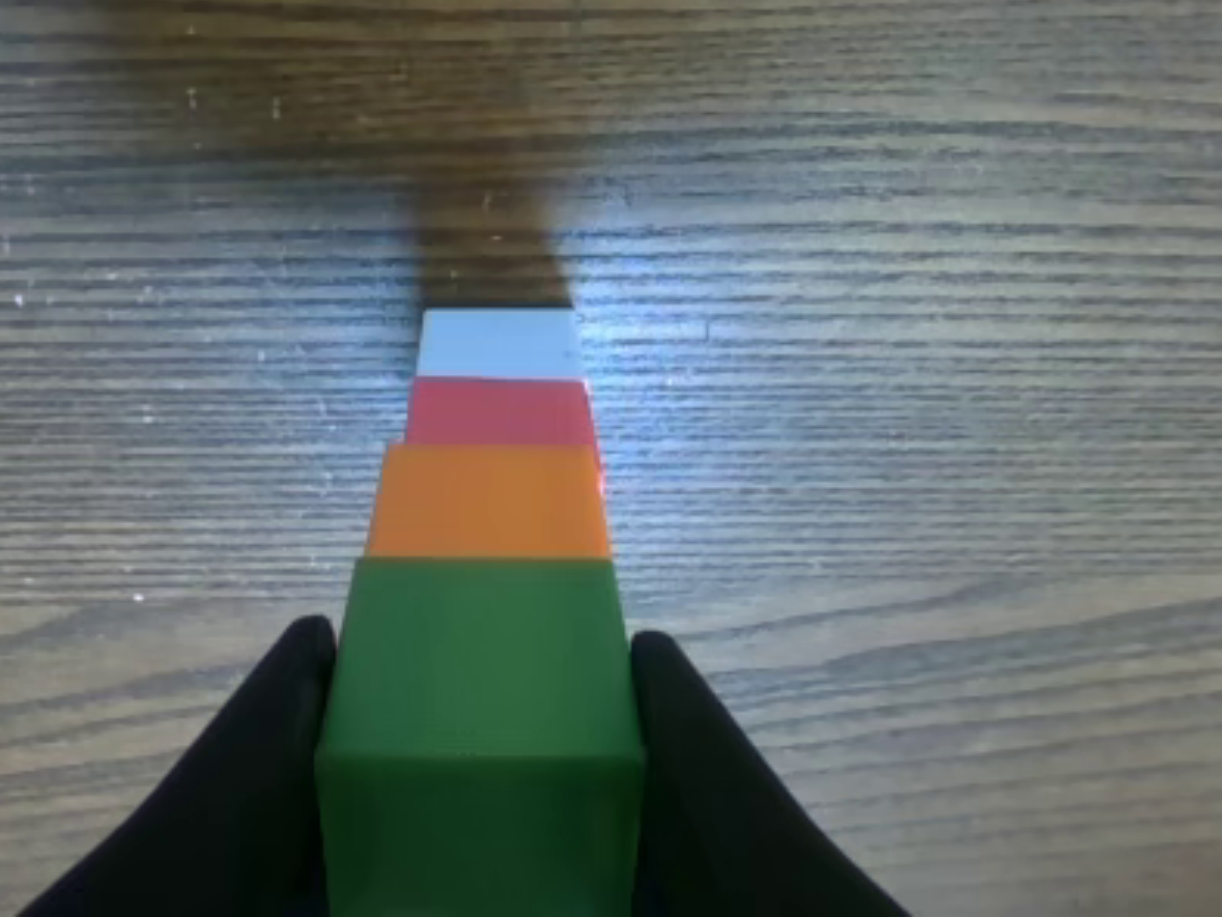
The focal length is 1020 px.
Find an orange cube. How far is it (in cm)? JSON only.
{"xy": [489, 498], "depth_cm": 10.7}
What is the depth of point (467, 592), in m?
0.09
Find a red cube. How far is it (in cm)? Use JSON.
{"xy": [499, 408], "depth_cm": 13.3}
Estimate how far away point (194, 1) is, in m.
0.15
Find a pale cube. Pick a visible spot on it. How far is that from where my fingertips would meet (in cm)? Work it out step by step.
Where the fingertips would meet: at (480, 681), depth: about 9.9 cm
Pale cube: at (505, 343), depth: about 16.0 cm
Forward = object depth - fingertip depth = 16.0 - 9.9 = 6.1 cm
Right of the fingertips: about 0.4 cm
Down from the fingertips: about -3.4 cm
Distance = sqrt(forward^2 + right^2 + down^2) = sqrt(6.1^2 + 0.4^2 + (-3.4)^2) = 7.0 cm
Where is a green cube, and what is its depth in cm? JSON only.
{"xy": [480, 654], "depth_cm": 8.6}
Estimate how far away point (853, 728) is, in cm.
21.7
